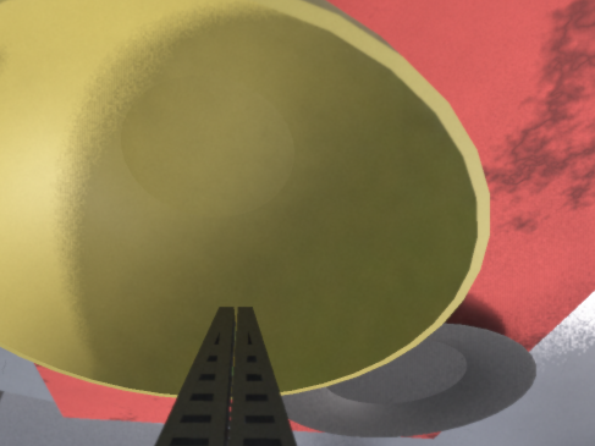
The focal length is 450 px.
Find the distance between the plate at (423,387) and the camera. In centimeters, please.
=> 33.0 cm
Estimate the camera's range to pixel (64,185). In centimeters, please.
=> 16.8 cm
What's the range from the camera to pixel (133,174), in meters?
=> 0.180 m
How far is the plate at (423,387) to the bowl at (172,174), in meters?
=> 0.249 m
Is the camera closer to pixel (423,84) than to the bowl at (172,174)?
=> yes
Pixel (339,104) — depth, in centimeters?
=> 15.0 cm
